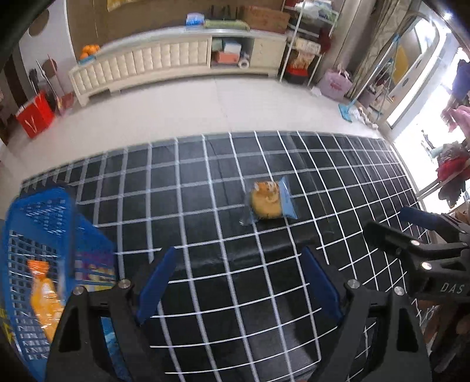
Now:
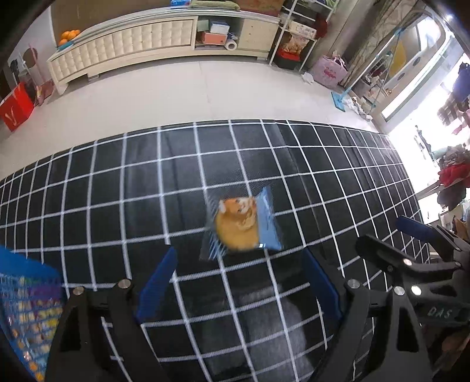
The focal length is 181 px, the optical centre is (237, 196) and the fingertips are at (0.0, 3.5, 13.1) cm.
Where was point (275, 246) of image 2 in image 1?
[293, 216]
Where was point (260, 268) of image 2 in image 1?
[283, 233]
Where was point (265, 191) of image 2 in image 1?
[284, 178]
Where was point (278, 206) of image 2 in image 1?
[294, 191]
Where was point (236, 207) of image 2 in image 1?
[265, 187]
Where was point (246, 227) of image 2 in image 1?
[273, 201]
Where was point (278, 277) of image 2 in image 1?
[296, 240]
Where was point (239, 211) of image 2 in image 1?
[268, 189]
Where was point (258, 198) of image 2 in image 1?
[280, 182]
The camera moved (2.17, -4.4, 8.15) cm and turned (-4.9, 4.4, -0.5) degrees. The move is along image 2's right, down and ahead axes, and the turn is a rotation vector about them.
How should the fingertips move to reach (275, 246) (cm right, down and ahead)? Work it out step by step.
Match in image 1: (293, 216)
Lens distortion: small
Corrected for the turn = (293, 216) rotated by (4.9, -4.4, 0.5) degrees = (278, 201)
Parallax in y = 201 - 246 = -45 px
Pixels from centre = 201 - 196 = 5 px
Depth = (focal length * move down - pixels from centre * move ahead) / parallax = (181 * (-4.4) - 5 * 8.15) / (-45) = (-796.4 - 40.75) / (-45) = -837.15 / (-45) = 18.6 cm
Right of the camera: about 4.1 cm
Down from the camera: about 5.3 cm
From the fingertips = (right, down, depth) - fingertips = (4.1, 5.3, 18.6) - (0.0, 3.5, 13.1) = (4.1, 1.8, 5.5) cm
Would closing now pinch that exact spot? no
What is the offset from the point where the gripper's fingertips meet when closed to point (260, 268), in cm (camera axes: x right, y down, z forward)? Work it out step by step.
Match in image 1: (283, 233)
Lens distortion: small
Corrected for the turn = (283, 233) rotated by (4.9, -4.4, 0.5) degrees = (268, 217)
Parallax in y = 217 - 268 = -51 px
Pixels from centre = 217 - 196 = 21 px
Depth = (focal length * move down - pixels from centre * move ahead) / parallax = (181 * (-4.4) - 21 * 8.15) / (-51) = (-796.4 - 171.15) / (-51) = -967.55 / (-51) = 19.0 cm
Right of the camera: about 2.6 cm
Down from the camera: about 8.1 cm
From the fingertips = (right, down, depth) - fingertips = (2.6, 8.1, 19.0) - (0.0, 3.5, 13.1) = (2.6, 4.6, 5.9) cm
Would closing now pinch that exact spot? no
